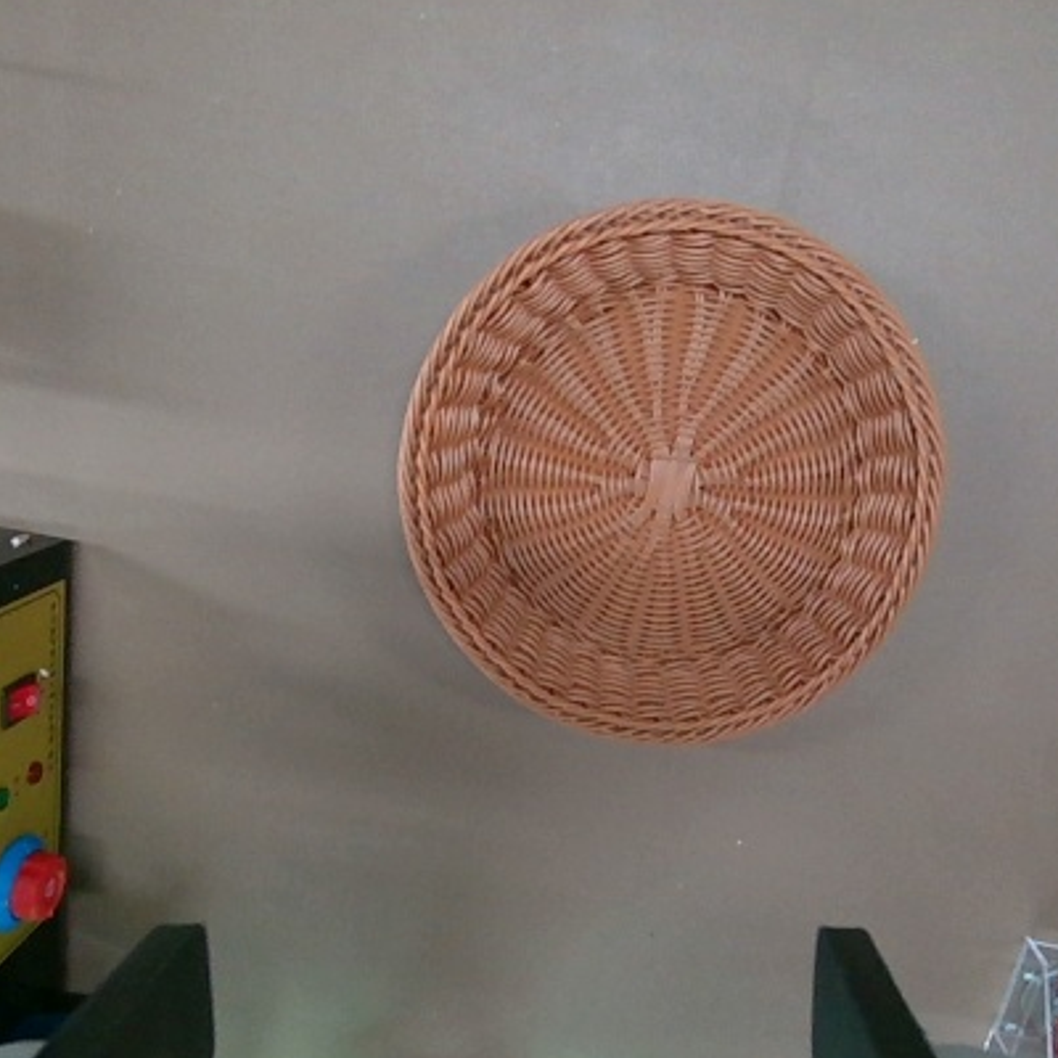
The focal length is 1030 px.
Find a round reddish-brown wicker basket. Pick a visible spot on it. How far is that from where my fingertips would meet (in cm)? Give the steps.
Where the fingertips would meet: at (520, 942), depth ≈ 16.3 cm
Round reddish-brown wicker basket: at (675, 435), depth ≈ 58.8 cm
Ahead = object depth − fingertip depth = 58.8 − 16.3 = 42.5 cm
Right of the fingertips ≈ 5.7 cm
Down from the fingertips ≈ -15.5 cm
Total distance = √(ahead² + right² + down²) = √(42.5² + 5.7² + (-15.5)²) = 45.6 cm
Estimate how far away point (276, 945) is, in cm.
70.4
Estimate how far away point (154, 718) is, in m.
0.661
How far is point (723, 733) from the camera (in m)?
0.587
